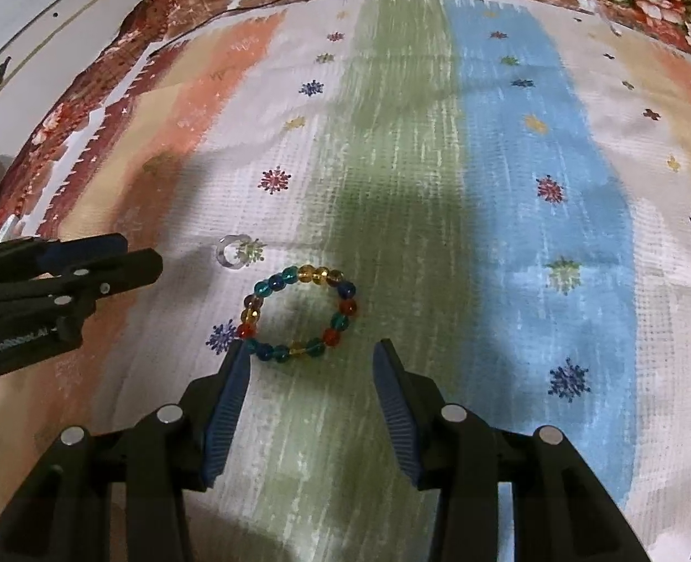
Query: How far is the point at [354, 267] from me, looking through this camera?
Result: 0.193 metres
Query: Roughly how far is the point at [114, 342] from the point at [354, 267] in the actual scene?
Result: 0.179 metres
Query: Am I right that the point at [354, 140] is closer to the camera than the point at [248, 525], or not? (yes/no)
Result: No
Query: Along the viewing direction, how far away is the point at [114, 342]?
Result: 0.201 metres
